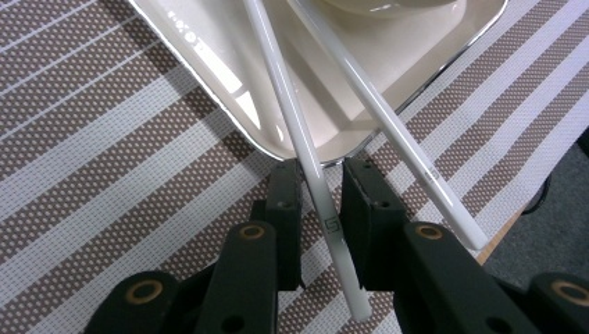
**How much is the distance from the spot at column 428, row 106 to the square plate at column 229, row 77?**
9.4 centimeters

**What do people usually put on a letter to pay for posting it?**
A postage stamp

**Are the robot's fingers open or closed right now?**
The gripper is open, with a gap between its two fingers.

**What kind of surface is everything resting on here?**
A striped, woven-looking cloth or mat

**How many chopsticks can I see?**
There are two chopsticks.

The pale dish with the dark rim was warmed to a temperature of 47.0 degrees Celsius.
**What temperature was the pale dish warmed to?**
It was warmed to 47.0 degrees Celsius.

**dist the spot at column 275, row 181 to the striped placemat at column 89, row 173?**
7.4 centimeters

